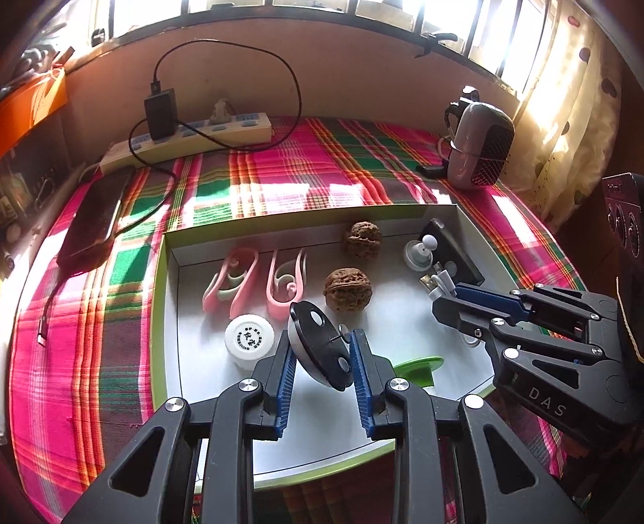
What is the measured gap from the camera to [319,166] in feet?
0.88

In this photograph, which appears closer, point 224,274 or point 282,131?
point 224,274

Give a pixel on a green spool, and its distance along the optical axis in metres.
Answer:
(419, 365), 0.112 metres

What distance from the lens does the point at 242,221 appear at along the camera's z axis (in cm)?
14.9

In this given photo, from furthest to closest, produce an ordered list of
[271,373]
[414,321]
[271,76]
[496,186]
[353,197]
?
[496,186]
[271,76]
[353,197]
[414,321]
[271,373]

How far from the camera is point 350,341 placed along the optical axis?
11.4 cm

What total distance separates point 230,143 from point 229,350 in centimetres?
27.3

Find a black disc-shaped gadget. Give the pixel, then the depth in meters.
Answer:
[318,347], 0.099 meters

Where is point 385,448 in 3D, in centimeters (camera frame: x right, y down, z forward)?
(2.7, 7.3, 8.3)

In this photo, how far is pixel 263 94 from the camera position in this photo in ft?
1.10

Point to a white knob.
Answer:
[421, 252]

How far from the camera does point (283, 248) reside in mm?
177

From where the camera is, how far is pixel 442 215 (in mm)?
204

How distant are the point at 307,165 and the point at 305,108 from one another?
21.0cm

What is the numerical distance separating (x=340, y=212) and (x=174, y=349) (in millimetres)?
140

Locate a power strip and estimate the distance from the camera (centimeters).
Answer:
[189,137], 25.1 centimeters

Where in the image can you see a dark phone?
(97, 214)

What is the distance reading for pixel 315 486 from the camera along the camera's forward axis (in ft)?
0.31

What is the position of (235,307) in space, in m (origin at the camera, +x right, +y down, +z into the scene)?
(-0.049, 0.019, 0.134)

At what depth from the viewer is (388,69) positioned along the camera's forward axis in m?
0.33

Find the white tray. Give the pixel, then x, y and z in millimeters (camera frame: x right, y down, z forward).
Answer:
(169, 306), at (-91, 20, 128)

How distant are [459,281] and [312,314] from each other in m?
0.12

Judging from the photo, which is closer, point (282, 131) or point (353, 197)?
point (353, 197)
